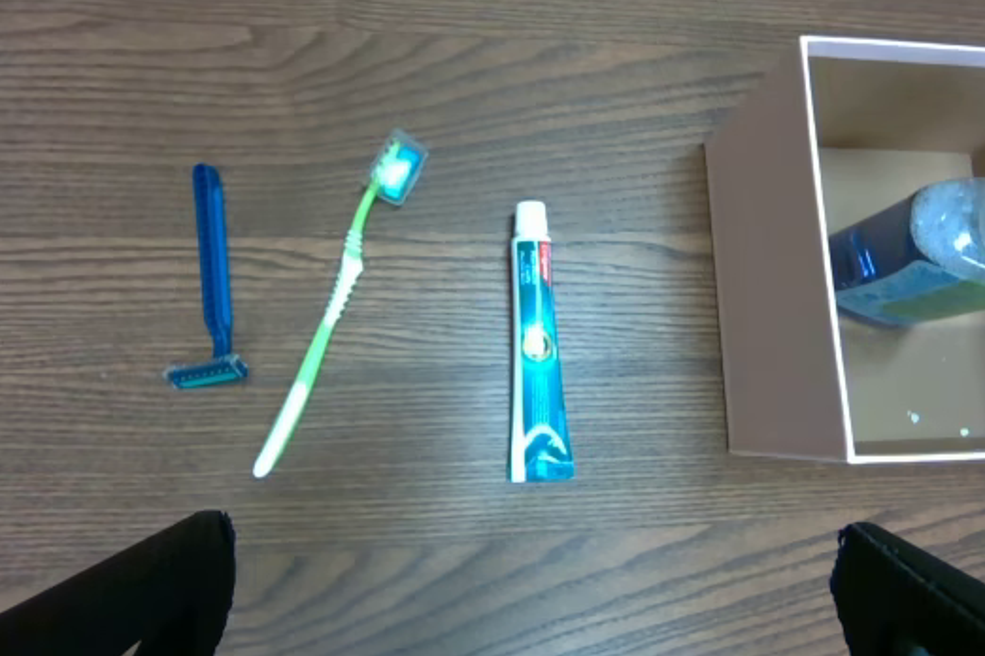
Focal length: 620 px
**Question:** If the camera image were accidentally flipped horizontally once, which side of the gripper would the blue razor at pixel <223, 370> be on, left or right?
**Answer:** right

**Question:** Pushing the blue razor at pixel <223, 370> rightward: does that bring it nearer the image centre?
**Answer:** yes

